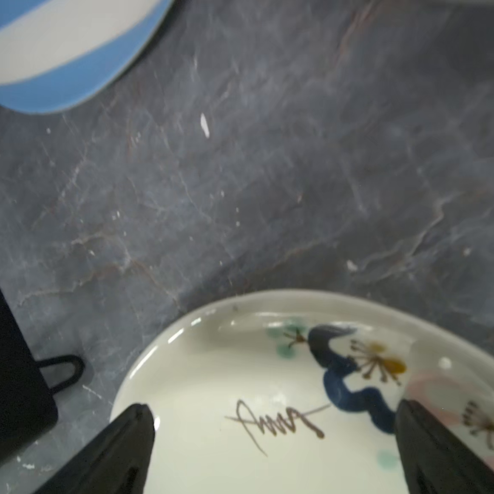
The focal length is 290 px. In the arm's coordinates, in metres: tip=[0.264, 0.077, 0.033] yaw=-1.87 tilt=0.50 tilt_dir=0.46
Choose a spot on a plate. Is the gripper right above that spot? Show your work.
Plate: pixel (272, 383)
Where the gripper would land: (292, 387)
Error right in the picture ≈ -0.009 m
Error up in the picture ≈ -0.001 m
Picture right, in the arm's axes = (cos(yaw), sin(yaw)) = (cos(-1.87), sin(-1.87)) = (-0.295, -0.956)
Picture up, in the arm's axes = (-sin(yaw), cos(yaw)) = (0.956, -0.295)
Move = error right × picture right + error up × picture up = -0.009 × (-0.295, -0.956) + (-0.001) × (0.956, -0.295) = (0.002, 0.009) m
New position = tip + move = (0.264, 0.077) + (0.002, 0.009) = (0.266, 0.086) m
Length of the move = √(0.002² + 0.009²) = 0.009 m
Lined up (within 0.02 m)? 0.009 < 0.02, so yes
